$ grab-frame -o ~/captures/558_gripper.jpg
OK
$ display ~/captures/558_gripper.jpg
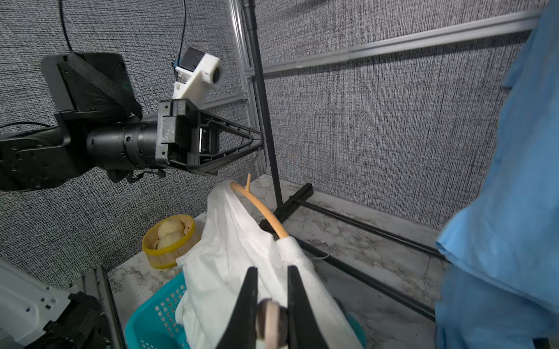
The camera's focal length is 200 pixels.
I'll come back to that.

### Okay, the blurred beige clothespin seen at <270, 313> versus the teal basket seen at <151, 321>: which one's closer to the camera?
blurred beige clothespin

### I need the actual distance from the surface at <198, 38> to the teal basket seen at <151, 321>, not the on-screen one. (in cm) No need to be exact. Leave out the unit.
83

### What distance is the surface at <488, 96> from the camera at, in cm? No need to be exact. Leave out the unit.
41

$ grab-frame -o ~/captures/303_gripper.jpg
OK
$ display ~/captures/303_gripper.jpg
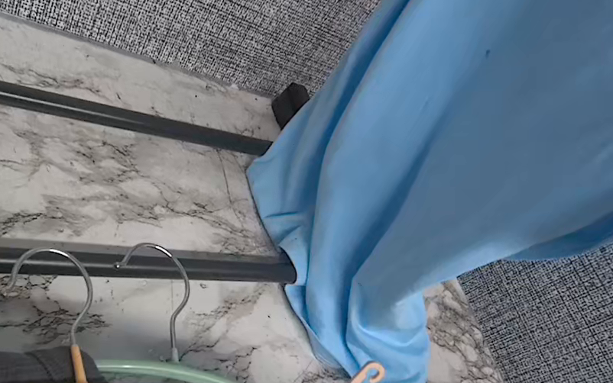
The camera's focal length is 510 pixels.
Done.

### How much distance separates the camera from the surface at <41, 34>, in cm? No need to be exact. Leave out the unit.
50

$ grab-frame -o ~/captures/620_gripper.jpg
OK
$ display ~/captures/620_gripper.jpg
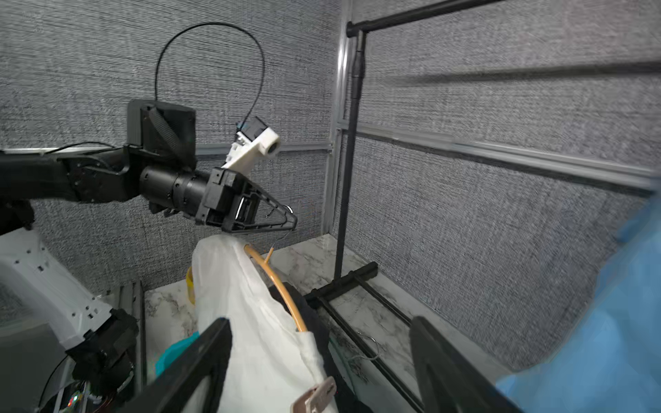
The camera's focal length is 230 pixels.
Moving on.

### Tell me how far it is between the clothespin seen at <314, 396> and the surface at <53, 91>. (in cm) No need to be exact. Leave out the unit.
77

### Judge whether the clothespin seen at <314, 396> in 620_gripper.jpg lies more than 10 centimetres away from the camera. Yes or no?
yes

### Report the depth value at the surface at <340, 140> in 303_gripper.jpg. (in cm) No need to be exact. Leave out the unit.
53

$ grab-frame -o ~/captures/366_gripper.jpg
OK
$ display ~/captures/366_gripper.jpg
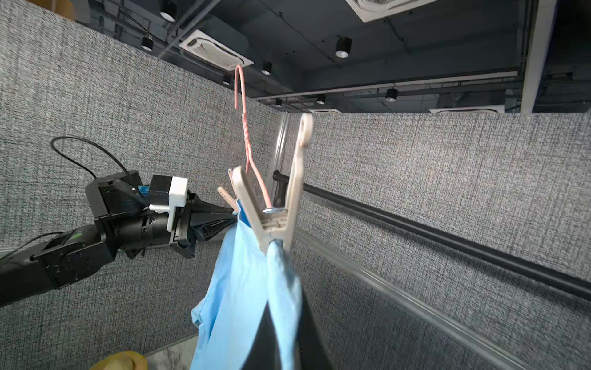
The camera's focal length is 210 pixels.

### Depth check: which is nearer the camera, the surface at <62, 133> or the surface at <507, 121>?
surface at <507, 121>

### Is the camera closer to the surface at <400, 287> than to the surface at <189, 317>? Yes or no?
yes

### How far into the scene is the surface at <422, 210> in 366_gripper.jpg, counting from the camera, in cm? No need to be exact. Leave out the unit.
55

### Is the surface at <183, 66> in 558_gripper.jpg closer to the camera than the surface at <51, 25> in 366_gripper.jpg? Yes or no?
yes

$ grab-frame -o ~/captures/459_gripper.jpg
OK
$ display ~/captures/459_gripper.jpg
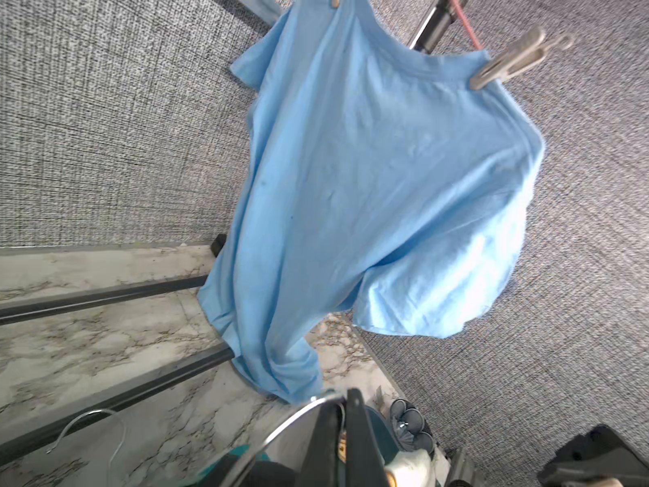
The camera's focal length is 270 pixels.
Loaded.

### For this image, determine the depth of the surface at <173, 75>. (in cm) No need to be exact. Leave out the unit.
44

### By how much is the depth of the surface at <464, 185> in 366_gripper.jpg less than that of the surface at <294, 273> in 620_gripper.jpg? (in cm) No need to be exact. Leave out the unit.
35

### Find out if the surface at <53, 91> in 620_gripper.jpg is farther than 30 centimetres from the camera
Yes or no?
yes

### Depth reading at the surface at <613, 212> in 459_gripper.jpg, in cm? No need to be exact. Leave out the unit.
48

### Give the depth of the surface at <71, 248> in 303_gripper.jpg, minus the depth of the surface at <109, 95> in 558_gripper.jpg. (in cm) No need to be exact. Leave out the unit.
19

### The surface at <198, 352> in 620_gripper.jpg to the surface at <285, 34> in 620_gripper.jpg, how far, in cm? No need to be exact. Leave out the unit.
89

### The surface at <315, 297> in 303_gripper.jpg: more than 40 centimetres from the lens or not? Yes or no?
yes

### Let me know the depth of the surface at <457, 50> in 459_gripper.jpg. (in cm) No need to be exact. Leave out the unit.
64

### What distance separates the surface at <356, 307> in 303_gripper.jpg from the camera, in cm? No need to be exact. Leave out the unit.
51

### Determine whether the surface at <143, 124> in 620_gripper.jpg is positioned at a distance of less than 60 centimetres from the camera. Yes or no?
yes

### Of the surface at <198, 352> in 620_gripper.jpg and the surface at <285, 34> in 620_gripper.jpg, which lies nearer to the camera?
surface at <198, 352> in 620_gripper.jpg

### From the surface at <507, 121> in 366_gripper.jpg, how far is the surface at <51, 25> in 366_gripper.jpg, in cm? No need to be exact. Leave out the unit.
105

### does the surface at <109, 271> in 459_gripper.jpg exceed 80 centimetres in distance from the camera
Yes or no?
no

